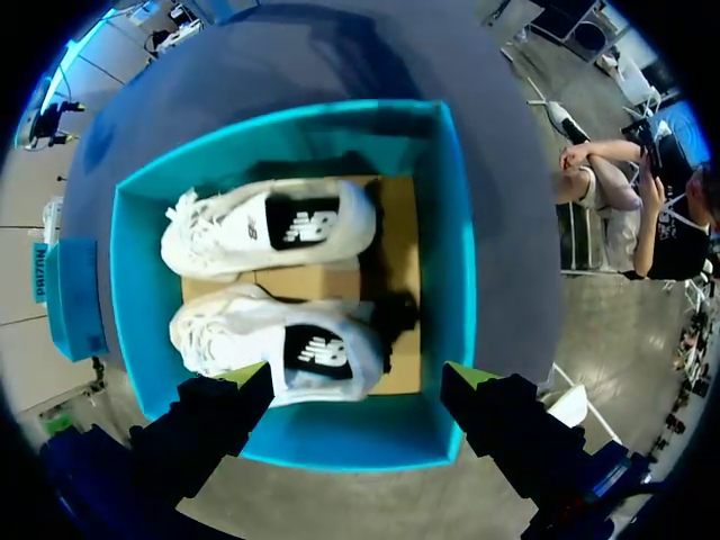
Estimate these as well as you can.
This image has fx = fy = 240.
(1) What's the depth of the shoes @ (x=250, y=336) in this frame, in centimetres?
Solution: about 18.6 centimeters
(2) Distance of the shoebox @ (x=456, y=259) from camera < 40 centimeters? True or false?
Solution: true
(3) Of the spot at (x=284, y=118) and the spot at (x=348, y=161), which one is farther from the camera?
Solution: the spot at (x=348, y=161)
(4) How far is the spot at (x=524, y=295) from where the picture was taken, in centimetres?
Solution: about 27.9 centimeters
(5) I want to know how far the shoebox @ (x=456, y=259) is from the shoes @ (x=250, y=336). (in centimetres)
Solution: about 17.8 centimeters
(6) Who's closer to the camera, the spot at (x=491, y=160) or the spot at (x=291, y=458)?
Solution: the spot at (x=291, y=458)
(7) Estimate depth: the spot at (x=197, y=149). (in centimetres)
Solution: about 15.7 centimeters
